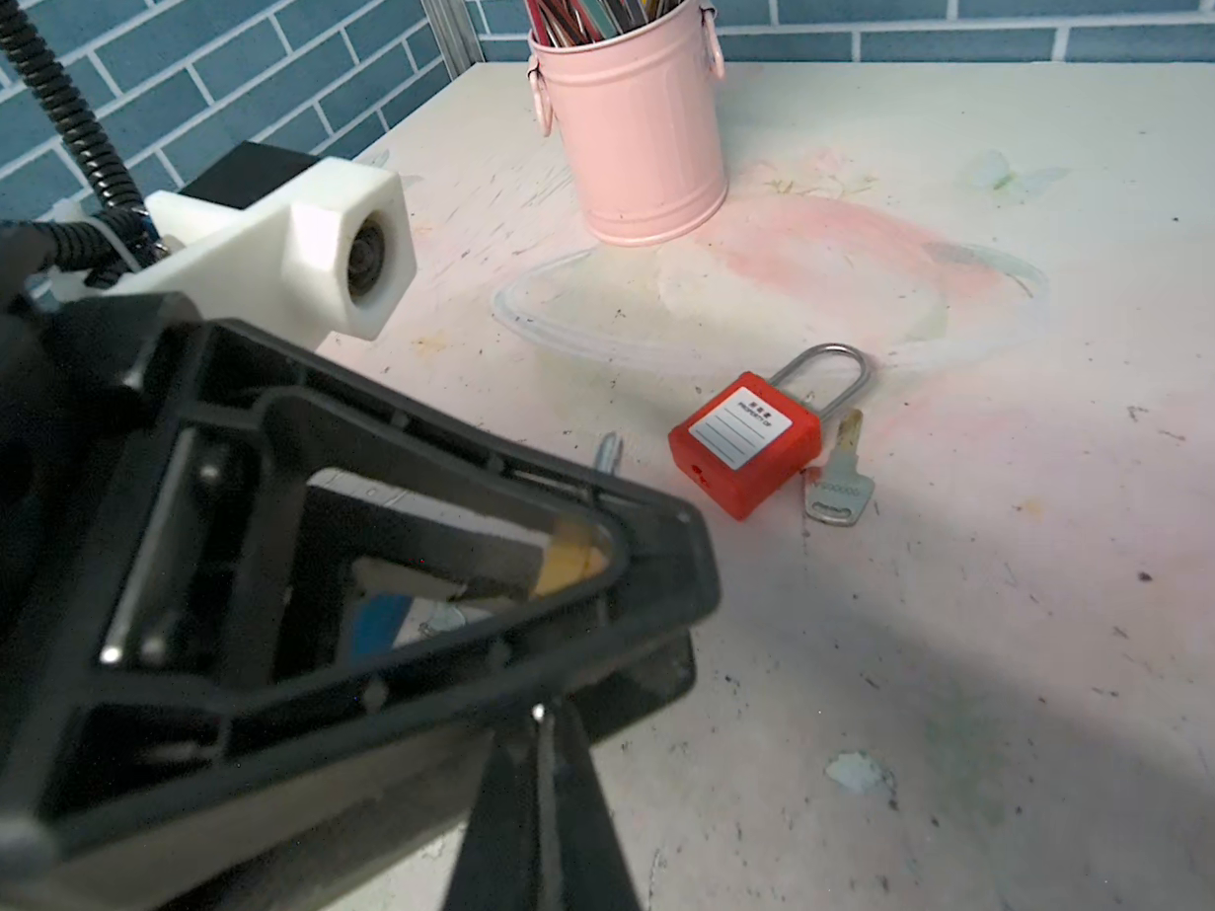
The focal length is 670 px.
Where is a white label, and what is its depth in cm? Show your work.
Location: (740, 425)
Opposite edges: (712, 452), (766, 404)
Size in pixels = √((766 - 712)² + (452 - 404)²) = 72 px
Actual size ≈ 2.9 cm
Distance from the camera = focal length × actual size / size in pixels = 670 × 2.9 / 72 = 27.0 cm
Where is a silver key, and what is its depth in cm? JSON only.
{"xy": [839, 492], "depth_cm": 25.2}
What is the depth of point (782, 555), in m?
0.245
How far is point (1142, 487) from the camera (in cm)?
22.1
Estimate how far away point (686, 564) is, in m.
0.091
